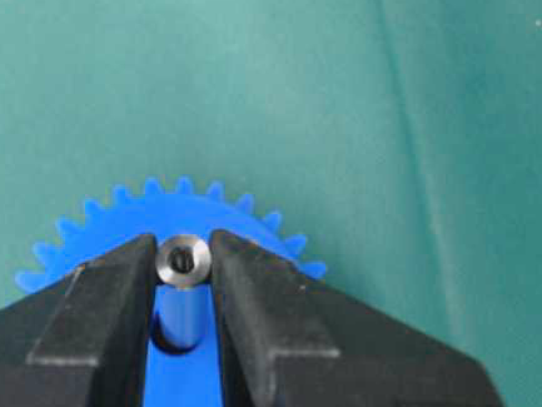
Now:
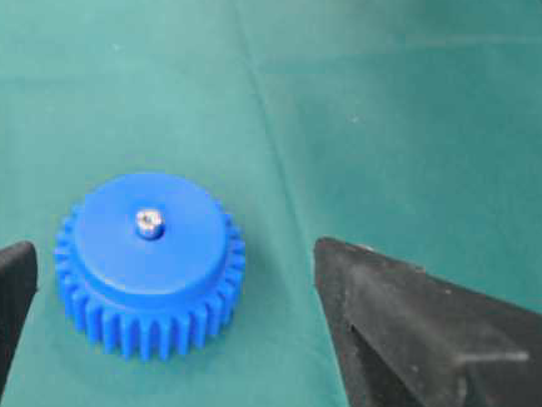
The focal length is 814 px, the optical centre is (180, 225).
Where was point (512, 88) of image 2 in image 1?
out of view
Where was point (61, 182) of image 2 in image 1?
[8, 131]
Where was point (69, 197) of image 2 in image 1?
[22, 166]
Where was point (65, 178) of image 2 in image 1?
[15, 123]
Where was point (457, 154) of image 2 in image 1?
out of view
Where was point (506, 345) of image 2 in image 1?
on the gripper
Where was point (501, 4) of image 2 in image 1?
out of view
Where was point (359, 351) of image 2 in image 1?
on the gripper
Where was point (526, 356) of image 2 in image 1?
on the gripper
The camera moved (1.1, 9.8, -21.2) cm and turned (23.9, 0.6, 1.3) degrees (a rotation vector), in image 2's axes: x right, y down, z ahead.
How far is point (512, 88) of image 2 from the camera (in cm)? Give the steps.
Match in image 1: out of view, so can't triangulate
Depth by eye ~ 50.4 cm
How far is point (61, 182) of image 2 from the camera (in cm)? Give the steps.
Match in image 1: (8, 131)
Lens distortion: small
Corrected for the turn = (8, 131) rotated by (-23.9, -0.6, -1.3) degrees = (-7, 483)
Disparity in y = 483 - 182 = 301 px
Pixels from centre = 483 - 225 = 258 px
Depth = (focal length * move down - pixels from centre * move ahead) / disparity = (814 * 9.8 - 258 * (-21.2)) / 301 = (7977.2 - (-5469.6)) / 301 = 13446.8 / 301 = 44.7 cm
